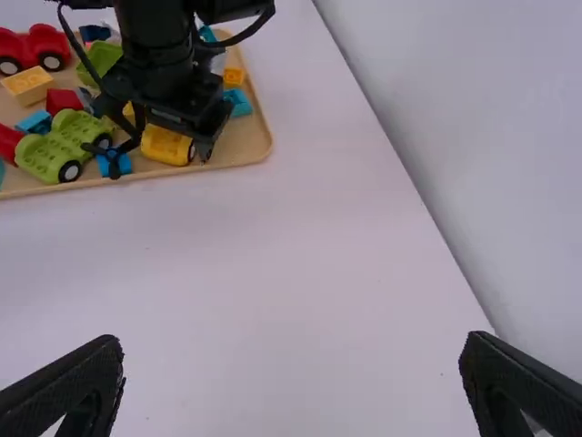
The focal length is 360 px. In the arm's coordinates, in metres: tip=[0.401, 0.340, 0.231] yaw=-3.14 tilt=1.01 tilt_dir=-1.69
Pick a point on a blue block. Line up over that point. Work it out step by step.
Blue block: at (37, 123)
Spot straight below the gripper: (239, 414)
Error right in the image ~ -0.246 m
Error up in the image ~ 0.278 m
Image right, in the arm's axes = (cos(yaw), sin(yaw)) = (cos(-3.14), sin(-3.14)) = (-1.000, -0.002)
Image up, in the arm's axes = (-sin(yaw), cos(yaw)) = (0.002, -1.000)
Move = error right * image right + error up * image up = -0.246 * (-1.000, -0.002) + 0.278 * (0.002, -1.000) = (0.247, -0.278) m
New position = tip + move = (0.401, 0.340) + (0.247, -0.278) = (0.648, 0.062) m
Distance to move = sqrt(0.247**2 + (-0.278)**2) = 0.372 m
Lined up before the move (within 0.02 m)? 0.372 >= 0.02, so no
